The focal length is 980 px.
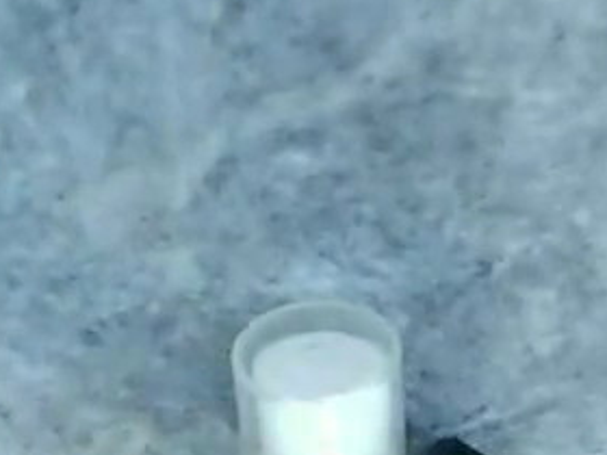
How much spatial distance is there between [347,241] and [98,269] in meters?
0.028

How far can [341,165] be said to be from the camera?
94 mm

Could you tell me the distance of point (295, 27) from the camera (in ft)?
0.282

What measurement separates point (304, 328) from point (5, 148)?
35 mm

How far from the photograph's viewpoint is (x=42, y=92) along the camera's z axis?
0.305 feet

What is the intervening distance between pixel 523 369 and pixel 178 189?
0.137 feet

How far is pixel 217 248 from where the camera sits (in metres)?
0.101

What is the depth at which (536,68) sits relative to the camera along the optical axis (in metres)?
0.085

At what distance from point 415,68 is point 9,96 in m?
0.038

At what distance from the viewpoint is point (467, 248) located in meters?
0.097

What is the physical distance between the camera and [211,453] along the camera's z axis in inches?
4.74

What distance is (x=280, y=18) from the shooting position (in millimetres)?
86

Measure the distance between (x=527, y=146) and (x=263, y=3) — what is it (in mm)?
27

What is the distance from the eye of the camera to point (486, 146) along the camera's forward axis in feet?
0.296

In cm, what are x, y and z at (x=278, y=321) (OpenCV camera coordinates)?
(-0.3, 1.0, 10.5)

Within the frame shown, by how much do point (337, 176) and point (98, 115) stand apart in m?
0.023

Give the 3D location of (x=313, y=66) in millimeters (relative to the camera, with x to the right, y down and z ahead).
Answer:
(1, -14, 88)

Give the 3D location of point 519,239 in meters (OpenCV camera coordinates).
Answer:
(0.021, 0.001, 0.096)
